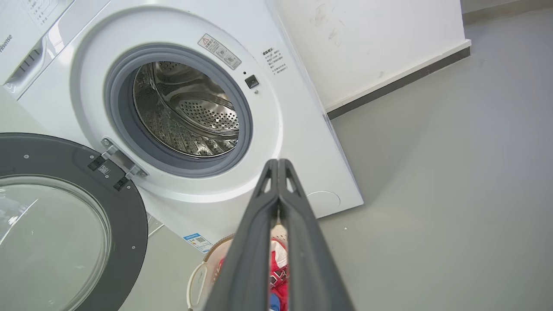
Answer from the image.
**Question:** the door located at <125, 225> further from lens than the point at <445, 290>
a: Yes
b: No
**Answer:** a

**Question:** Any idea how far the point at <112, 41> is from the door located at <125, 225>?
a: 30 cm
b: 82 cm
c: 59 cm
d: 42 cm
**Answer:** d

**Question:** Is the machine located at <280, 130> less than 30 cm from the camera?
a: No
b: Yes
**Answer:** a

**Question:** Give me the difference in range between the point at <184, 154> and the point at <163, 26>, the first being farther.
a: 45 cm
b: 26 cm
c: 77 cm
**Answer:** b

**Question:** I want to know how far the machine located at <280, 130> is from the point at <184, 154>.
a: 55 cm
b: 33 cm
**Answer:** b

